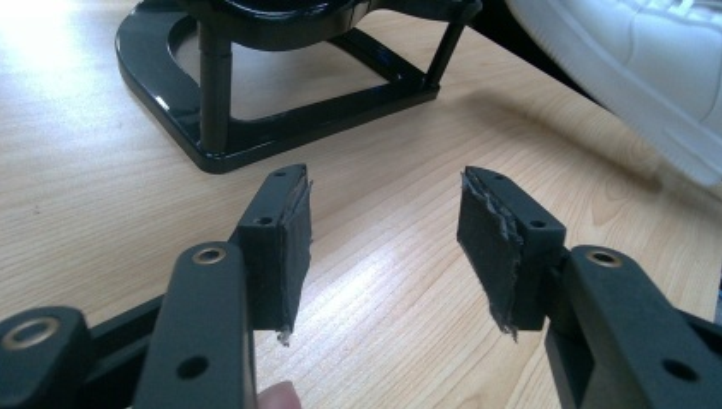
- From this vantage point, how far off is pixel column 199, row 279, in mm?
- 68 millimeters
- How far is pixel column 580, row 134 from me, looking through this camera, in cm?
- 44.6 centimeters
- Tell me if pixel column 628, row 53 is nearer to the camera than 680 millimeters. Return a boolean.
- true
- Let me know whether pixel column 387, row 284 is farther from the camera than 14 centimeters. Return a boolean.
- true
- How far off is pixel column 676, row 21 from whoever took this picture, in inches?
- 12.5 inches
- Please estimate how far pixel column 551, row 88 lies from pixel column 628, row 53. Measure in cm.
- 20.7 centimeters
